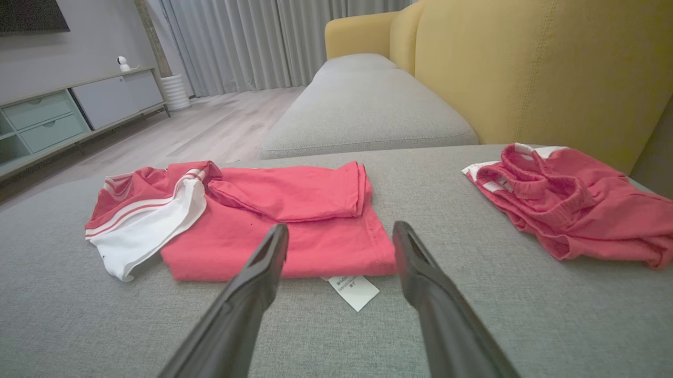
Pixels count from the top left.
Question: If the camera focused exactly on the white tag near (354, 287), would the yellow backrest near (550, 69) be blurred because it lies in front of the focus or behind the focus?
(A) behind the focus (B) in front of the focus
Answer: (A)

Question: Along the camera's left-right direction, which way would the white tag near (354, 287) have to move to get farther from the yellow backrest near (550, 69): right or left?
(A) left (B) right
Answer: (A)

Question: Which of the white tag near (354, 287) or the yellow backrest near (550, 69) would a ball rolled straight from the camera at constant speed hit first, if aimed at each in turn?
(A) the yellow backrest (B) the white tag
Answer: (B)

Question: Sharing only one half of the picture, left or right, which half would mostly show the grey cushion near (575, 315)?
(A) left (B) right
Answer: (B)

Question: Should I advise someone starting from the white tag near (354, 287) to search to the left in the image for the yellow backrest near (550, 69)?
(A) no (B) yes
Answer: (A)

